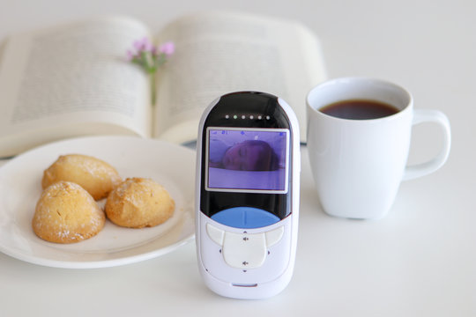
| depth separation the baby monitor at pixel (247, 194) to the point at (103, 153) | 15 cm |
| distance from camera to the screen bezel | 57 cm |
| the white mug depth value | 62 cm |
| the point at (53, 108) distance from viewpoint | 78 cm |
| camera proximity the point at (46, 77) vs the point at (169, 258) | the point at (169, 258) |
| line length the baby monitor at pixel (247, 194) to the white mug at pixel (365, 148) | 10 cm |
